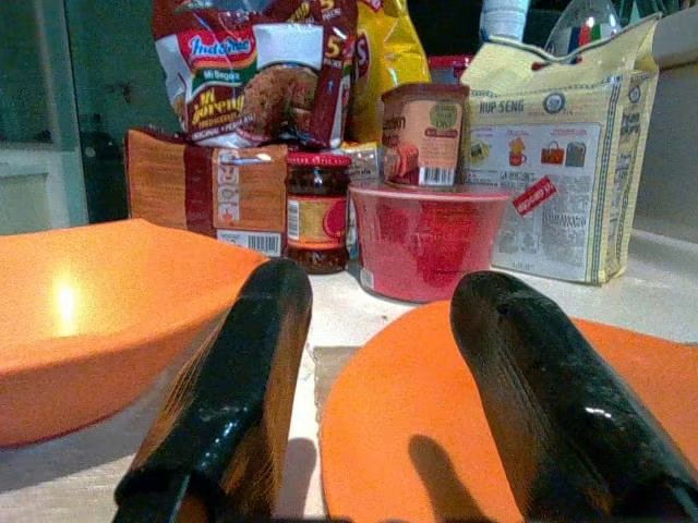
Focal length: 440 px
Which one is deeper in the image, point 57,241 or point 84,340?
point 57,241
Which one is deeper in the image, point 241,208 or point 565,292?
point 241,208
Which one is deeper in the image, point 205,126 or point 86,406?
point 205,126
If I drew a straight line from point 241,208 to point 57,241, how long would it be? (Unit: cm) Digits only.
19.0
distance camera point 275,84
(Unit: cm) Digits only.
40.7
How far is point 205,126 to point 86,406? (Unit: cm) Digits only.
31.8
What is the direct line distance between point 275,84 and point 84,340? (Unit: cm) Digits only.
33.6
